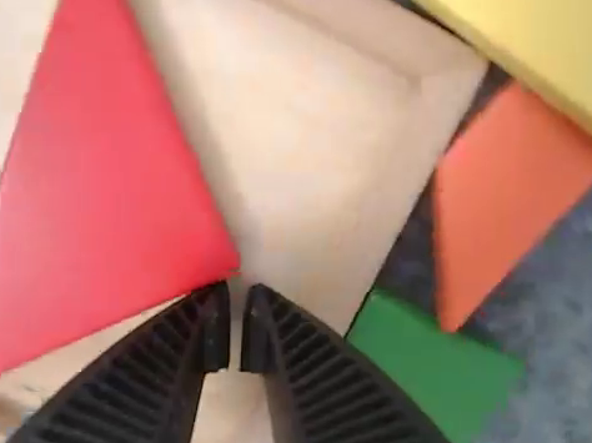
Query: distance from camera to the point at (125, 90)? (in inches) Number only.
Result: 4.2
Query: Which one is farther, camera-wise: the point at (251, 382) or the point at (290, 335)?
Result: point at (251, 382)
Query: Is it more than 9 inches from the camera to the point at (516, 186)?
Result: no
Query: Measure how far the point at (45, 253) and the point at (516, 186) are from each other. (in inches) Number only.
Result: 3.7
